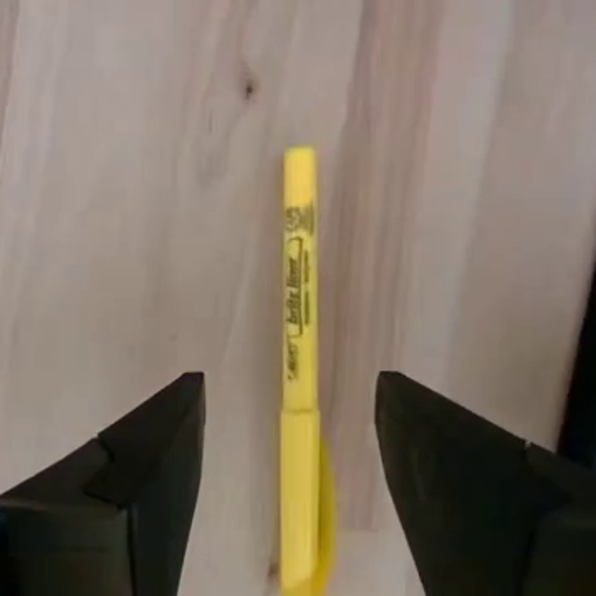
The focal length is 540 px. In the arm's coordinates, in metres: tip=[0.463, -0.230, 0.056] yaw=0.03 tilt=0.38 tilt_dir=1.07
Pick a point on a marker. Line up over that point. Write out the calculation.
Marker: pixel (295, 365)
Where the gripper would land: (222, 361)
Offset right in the picture: about 0.019 m
Offset up in the picture: about 0.000 m
Picture right, in the arm's axes = (cos(yaw), sin(yaw)) = (cos(0.03), sin(0.03)) = (1.000, 0.030)
Picture up, in the arm's axes = (-sin(yaw), cos(yaw)) = (-0.030, 1.000)
Move = offset right * picture right + offset up * picture up = 0.019 * (1.000, 0.030) + 0.000 * (-0.030, 1.000) = (0.019, 0.001) m
Goal = tip + move = (0.463, -0.230) + (0.019, 0.001) = (0.482, -0.229) m
Length of the move = sqrt(0.019^2 + 0.001^2) = 0.019 m
Lined up already (within 0.02 m)? 0.019 < 0.02, so yes
